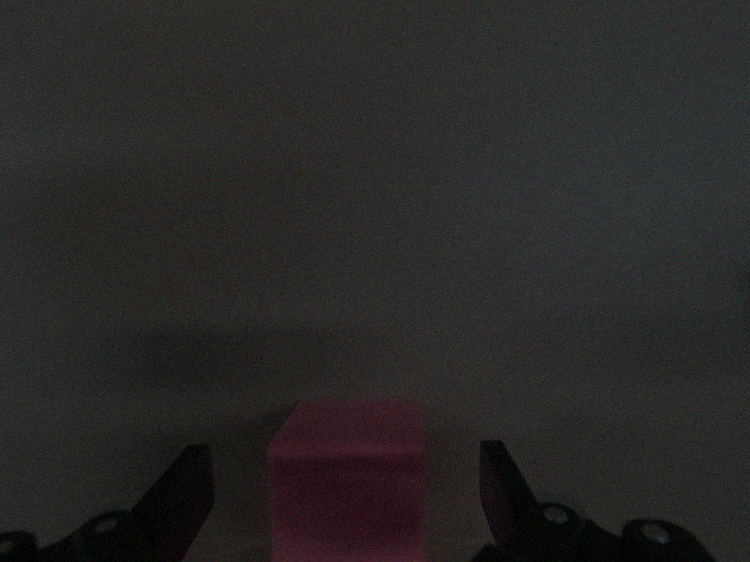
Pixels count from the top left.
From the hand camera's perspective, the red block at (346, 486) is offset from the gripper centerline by 13 mm down.
